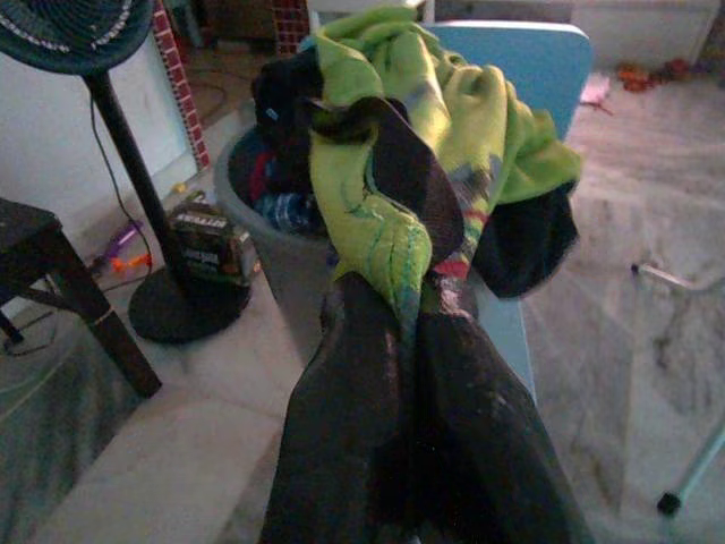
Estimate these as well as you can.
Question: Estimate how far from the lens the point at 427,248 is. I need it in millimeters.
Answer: 83 millimeters

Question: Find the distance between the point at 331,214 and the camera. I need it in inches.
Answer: 4.1 inches

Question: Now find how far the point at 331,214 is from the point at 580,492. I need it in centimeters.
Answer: 86.9 centimeters

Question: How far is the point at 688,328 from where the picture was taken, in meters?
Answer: 1.026 meters

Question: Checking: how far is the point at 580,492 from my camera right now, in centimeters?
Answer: 78.6 centimeters

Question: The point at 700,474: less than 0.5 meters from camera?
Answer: Nope

